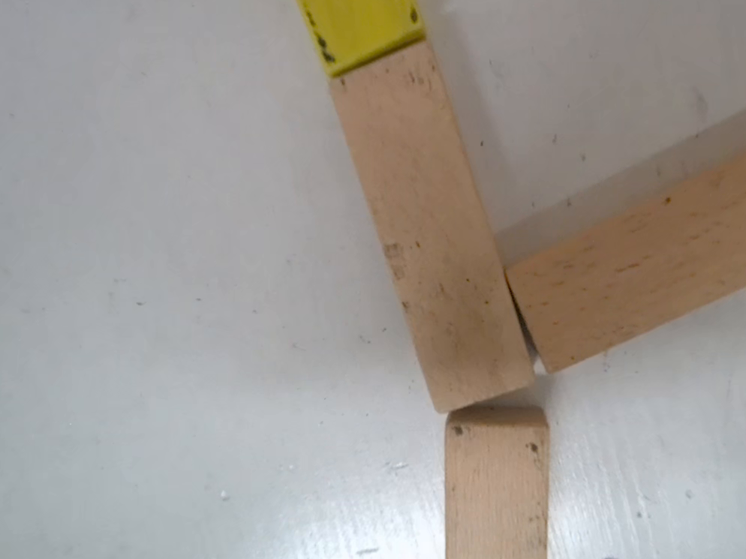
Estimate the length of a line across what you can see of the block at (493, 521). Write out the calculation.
Actual span ~ 2.9 cm
Opposite edges: (446, 521), (547, 521)
Apparent span = 547 - 446 = 101 px
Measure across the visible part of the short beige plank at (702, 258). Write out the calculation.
Actual span ~ 2.9 cm
Opposite edges: (670, 189), (720, 298)
Apparent span = sqrt((720 - 670)**2 + (298 - 189)**2) = 120 px
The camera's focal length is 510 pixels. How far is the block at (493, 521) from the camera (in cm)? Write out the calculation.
Depth = focal length * actual span / apparent span = 510 * 2.9 / 101 = 14.6 cm
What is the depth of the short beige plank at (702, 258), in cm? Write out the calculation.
Depth = focal length * actual span / apparent span = 510 * 2.9 / 120 = 12.3 cm
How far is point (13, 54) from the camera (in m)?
0.150
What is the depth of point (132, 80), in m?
0.148
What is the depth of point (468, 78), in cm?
14.3
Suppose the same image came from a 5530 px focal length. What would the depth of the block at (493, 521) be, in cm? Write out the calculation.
Depth = focal length * actual span / apparent span = 5530 * 2.9 / 101 = 158.8 cm
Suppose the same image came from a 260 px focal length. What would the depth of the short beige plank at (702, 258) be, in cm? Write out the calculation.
Depth = focal length * actual span / apparent span = 260 * 2.9 / 120 = 6.3 cm
